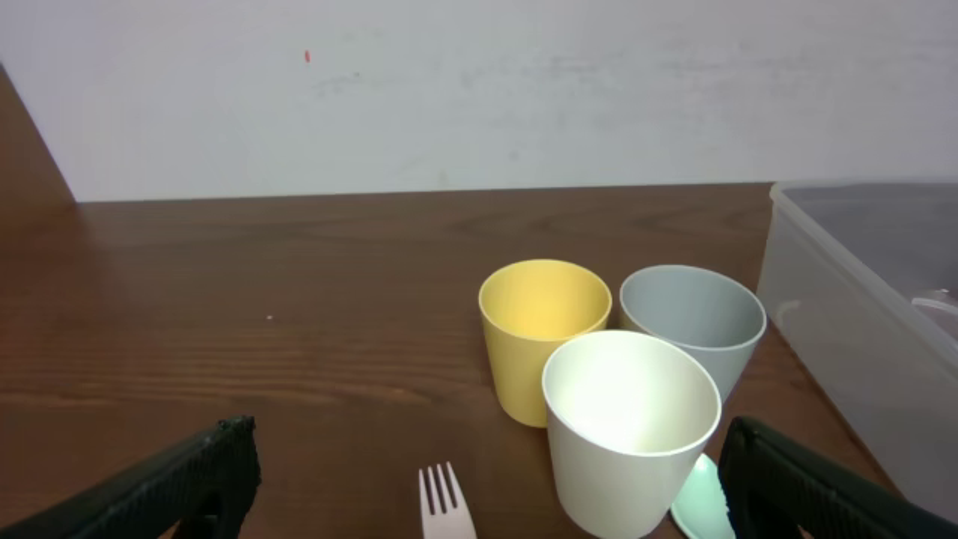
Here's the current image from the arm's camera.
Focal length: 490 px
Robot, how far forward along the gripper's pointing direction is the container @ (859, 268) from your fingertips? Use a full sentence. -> The forward distance from the fingertips along the tool axis to the container @ (859, 268) is 16.3cm.
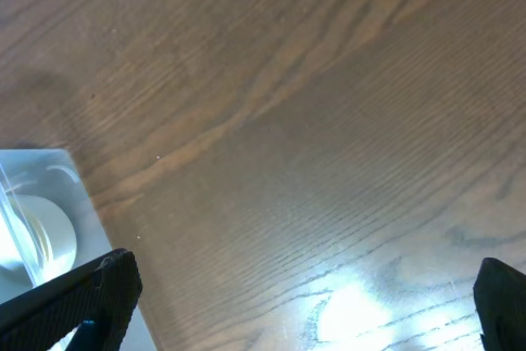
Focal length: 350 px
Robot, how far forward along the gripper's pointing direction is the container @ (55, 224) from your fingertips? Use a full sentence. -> The forward distance from the fingertips along the tool axis to the container @ (55, 224) is 18.9cm.
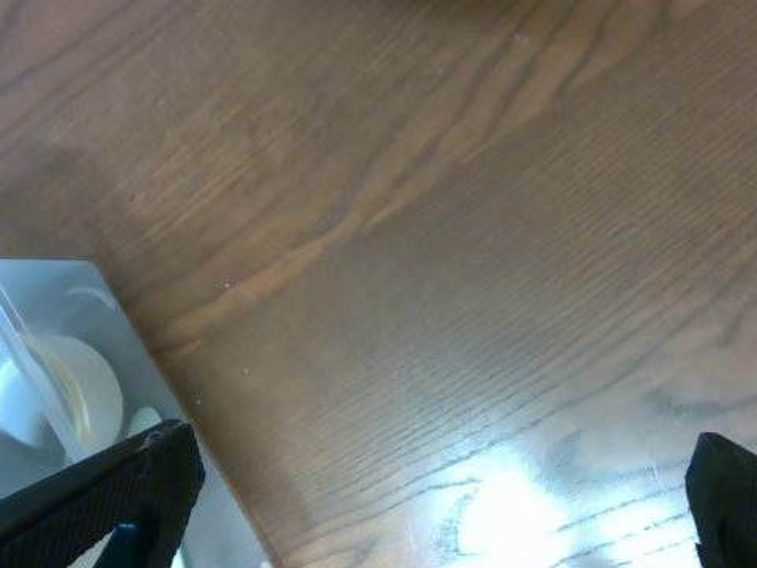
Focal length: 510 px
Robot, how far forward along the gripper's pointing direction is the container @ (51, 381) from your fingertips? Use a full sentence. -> The forward distance from the fingertips along the tool axis to the container @ (51, 381) is 15.8cm.
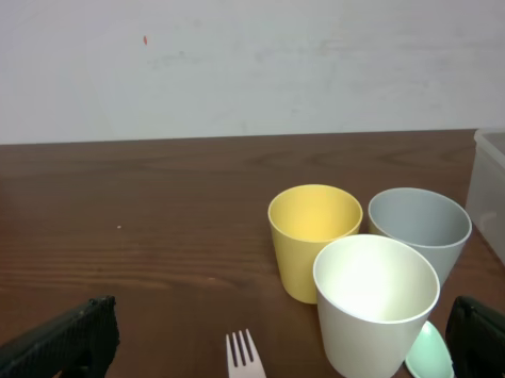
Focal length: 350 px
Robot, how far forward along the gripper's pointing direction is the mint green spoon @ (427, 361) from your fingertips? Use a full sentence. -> The forward distance from the fingertips along the tool axis to the mint green spoon @ (427, 361) is 9.5cm.
